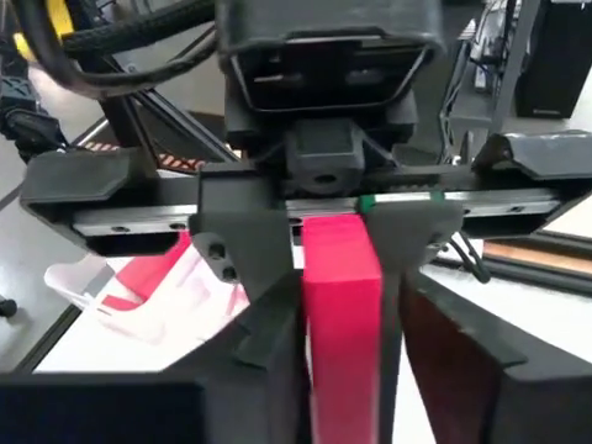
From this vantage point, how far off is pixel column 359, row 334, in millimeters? About 90 millimeters from the camera.
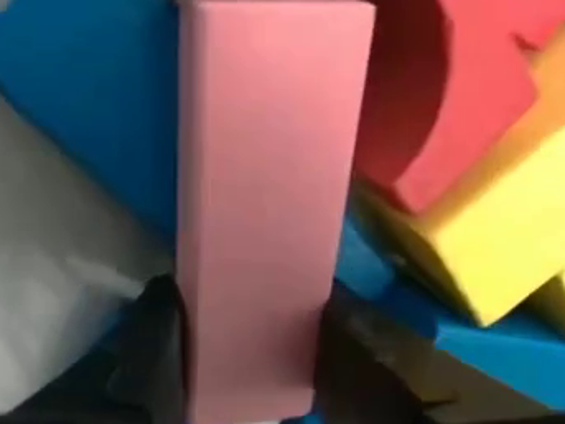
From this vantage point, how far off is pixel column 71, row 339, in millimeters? About 111 millimeters from the camera.
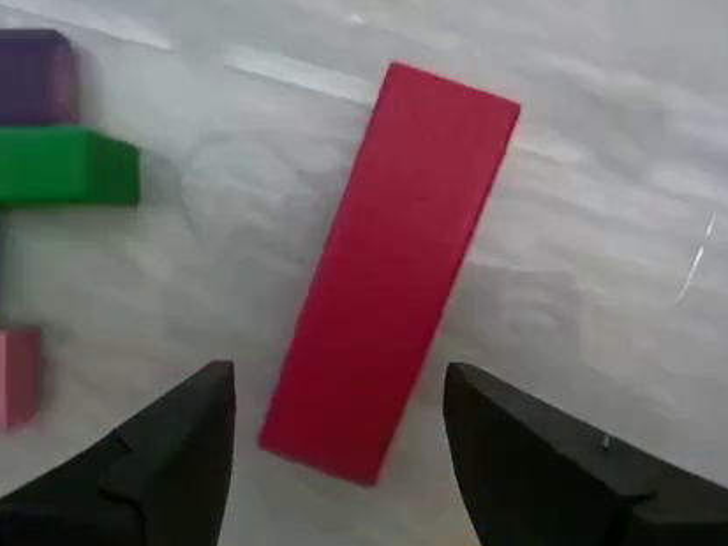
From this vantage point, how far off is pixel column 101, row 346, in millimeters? About 144 millimeters from the camera.
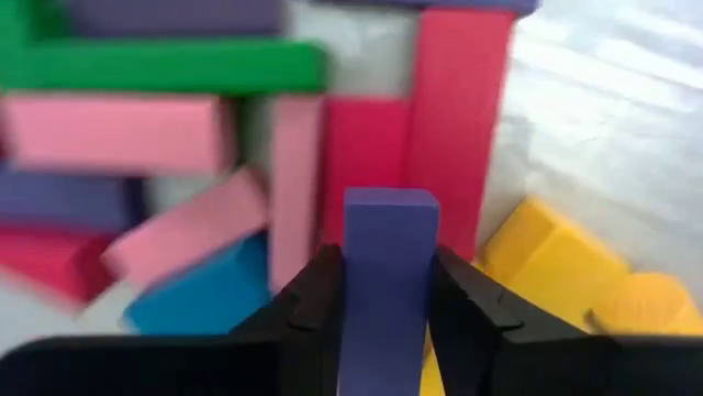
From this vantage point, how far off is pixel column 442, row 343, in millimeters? About 85 millimeters from the camera.
